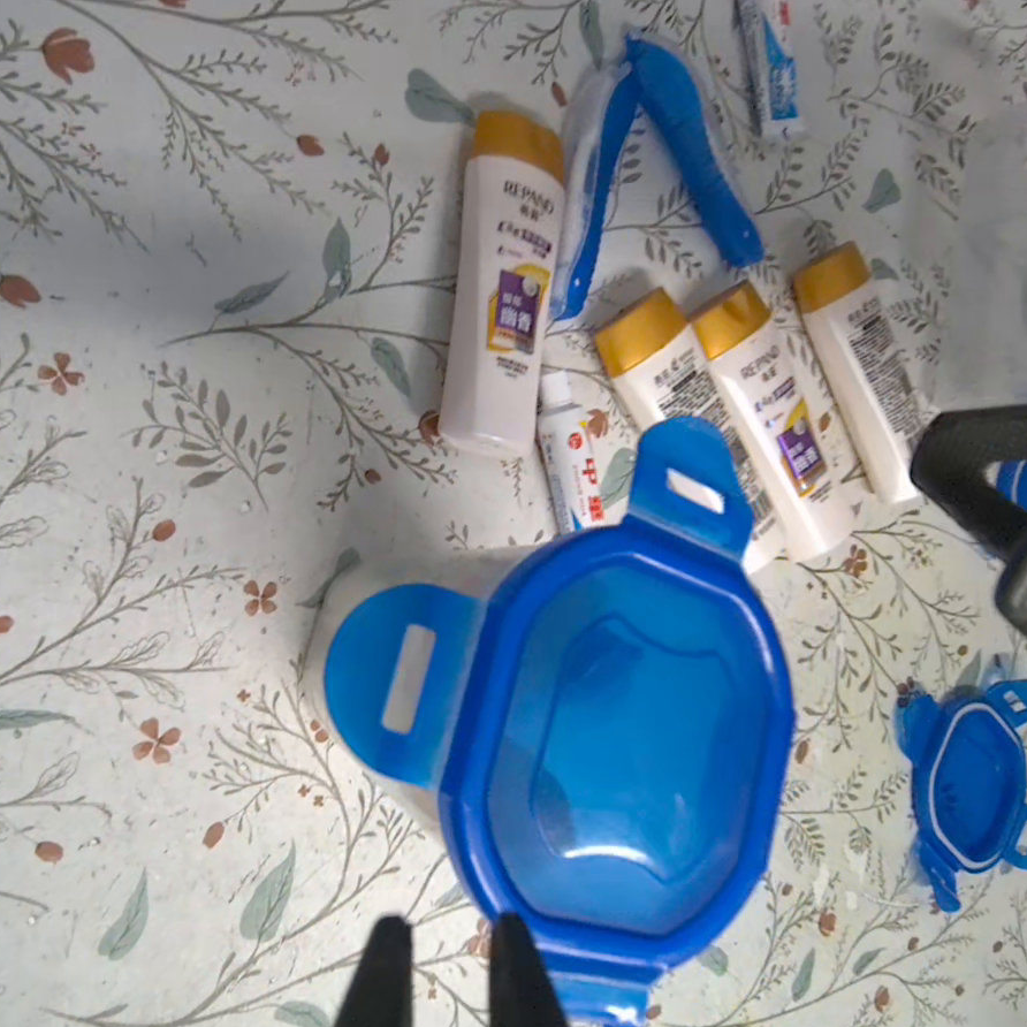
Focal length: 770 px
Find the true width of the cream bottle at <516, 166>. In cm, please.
Around 3.4 cm across.
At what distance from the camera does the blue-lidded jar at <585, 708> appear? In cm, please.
14.5 cm, roughly.
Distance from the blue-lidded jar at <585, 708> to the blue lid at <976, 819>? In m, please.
Around 0.396 m, point to point.
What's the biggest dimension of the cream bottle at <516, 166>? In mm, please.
I'd put the cream bottle at <516, 166> at 119 mm.
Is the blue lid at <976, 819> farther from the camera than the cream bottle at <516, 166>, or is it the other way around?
The blue lid lies farther out.
